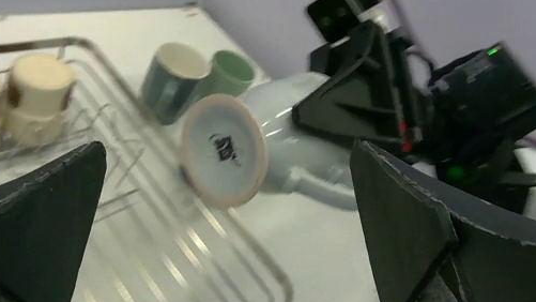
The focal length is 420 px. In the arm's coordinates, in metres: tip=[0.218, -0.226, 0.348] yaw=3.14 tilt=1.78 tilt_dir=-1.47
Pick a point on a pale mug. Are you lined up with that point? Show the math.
Pale mug: at (225, 149)
Going straight down, the gripper lands: below the image
Offset right in the image ≈ 0.021 m
Offset up in the image ≈ 0.075 m
Image right, in the arm's axes = (cos(yaw), sin(yaw)) = (cos(3.14), sin(3.14)) = (-1.000, 0.002)
Image up, in the arm's axes = (-sin(yaw), cos(yaw)) = (-0.002, -1.000)
Move = offset right × image right + offset up × image up = 0.021 × (-1.000, 0.002) + 0.075 × (-0.002, -1.000) = (-0.021, -0.075) m
Goal = tip + move = (0.218, -0.226) + (-0.021, -0.075) = (0.197, -0.301) m
Length of the move = √((-0.021)² + (-0.075)²) = 0.078 m
Lined up (within 0.02 m)? 0.078 ≥ 0.02, so no
